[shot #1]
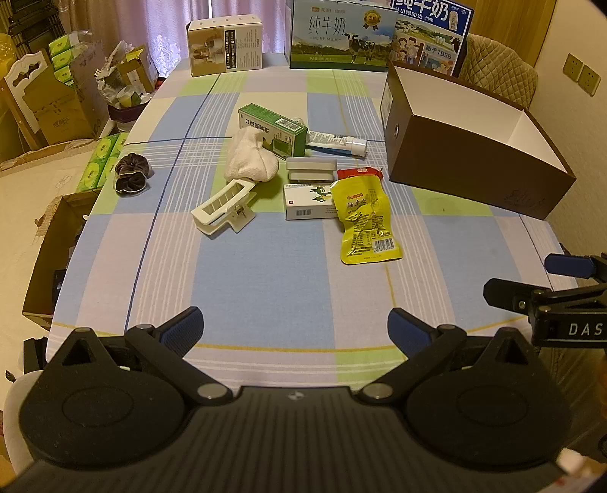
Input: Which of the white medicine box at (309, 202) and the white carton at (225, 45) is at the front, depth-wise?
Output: That's the white medicine box.
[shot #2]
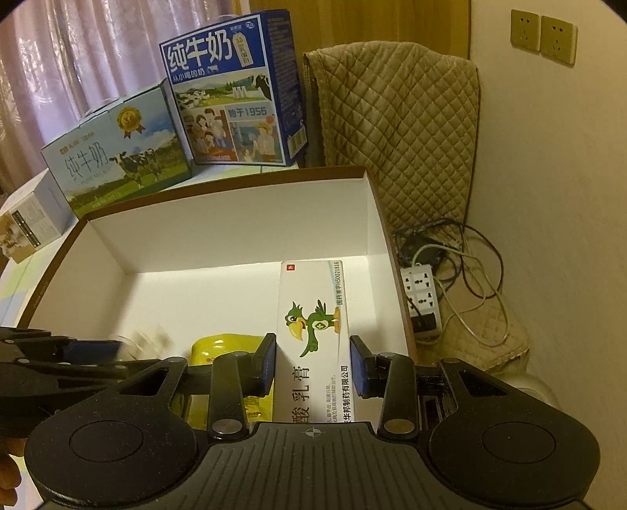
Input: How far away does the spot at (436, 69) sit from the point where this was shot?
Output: It's 487 mm away.
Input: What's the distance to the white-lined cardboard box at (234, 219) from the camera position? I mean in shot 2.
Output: Roughly 297 mm from the viewpoint.
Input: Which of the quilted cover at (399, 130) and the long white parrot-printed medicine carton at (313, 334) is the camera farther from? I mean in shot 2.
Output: The more distant is the quilted cover.
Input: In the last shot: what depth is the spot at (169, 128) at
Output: Looks like 436 mm.
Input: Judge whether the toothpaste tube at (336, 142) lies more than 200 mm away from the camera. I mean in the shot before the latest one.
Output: Yes.
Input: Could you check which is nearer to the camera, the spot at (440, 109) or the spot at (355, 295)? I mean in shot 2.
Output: The spot at (355, 295), it seems.
